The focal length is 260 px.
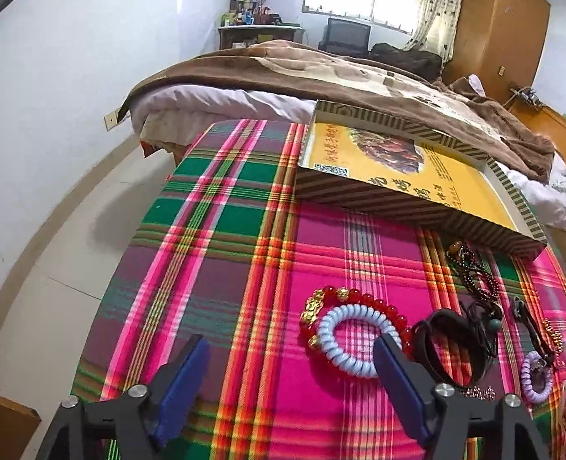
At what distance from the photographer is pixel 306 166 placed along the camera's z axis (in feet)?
0.943

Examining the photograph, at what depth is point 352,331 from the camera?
0.154m

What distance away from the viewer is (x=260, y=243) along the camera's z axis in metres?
0.202

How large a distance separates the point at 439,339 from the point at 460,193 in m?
0.227

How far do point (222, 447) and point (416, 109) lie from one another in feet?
3.294

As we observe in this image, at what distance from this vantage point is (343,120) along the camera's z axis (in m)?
0.392

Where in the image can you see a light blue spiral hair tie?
(347, 344)

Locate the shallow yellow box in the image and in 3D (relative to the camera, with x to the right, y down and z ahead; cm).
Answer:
[400, 175], at (14.3, -7.1, 29.2)

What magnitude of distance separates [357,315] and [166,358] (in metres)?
0.124

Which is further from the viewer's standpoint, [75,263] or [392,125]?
[75,263]

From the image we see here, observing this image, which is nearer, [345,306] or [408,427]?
[408,427]

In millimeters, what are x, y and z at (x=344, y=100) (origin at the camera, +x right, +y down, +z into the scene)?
(160, -356, 629)

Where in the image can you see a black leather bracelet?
(451, 352)

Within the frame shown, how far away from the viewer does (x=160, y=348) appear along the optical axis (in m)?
0.136

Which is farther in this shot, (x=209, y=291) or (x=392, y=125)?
(x=392, y=125)

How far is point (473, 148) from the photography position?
358 mm

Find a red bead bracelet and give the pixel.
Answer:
(362, 301)

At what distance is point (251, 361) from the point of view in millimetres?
136

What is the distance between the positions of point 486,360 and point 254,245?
0.650ft

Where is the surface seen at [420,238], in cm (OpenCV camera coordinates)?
(13.1, 0.4, 22.4)

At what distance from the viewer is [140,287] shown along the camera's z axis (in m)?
0.165
